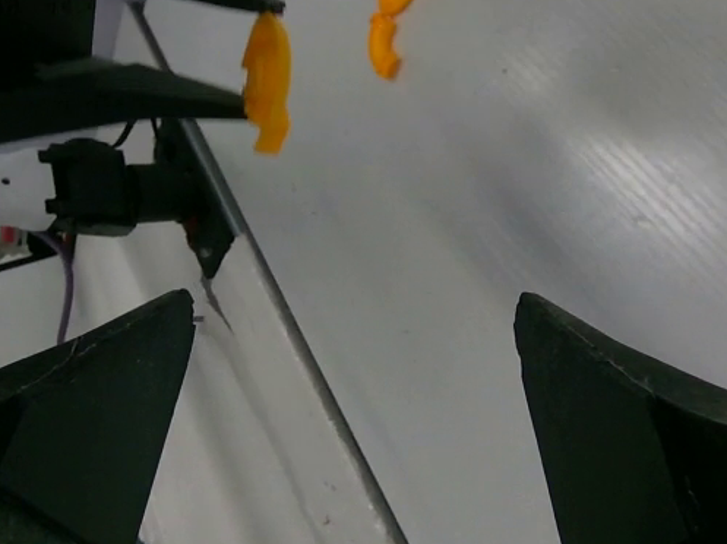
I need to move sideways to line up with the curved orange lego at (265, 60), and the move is 35 mm left.
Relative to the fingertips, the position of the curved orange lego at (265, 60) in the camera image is higher.
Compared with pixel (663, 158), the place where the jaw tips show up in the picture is lower.
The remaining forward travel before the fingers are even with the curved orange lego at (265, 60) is 102 mm.
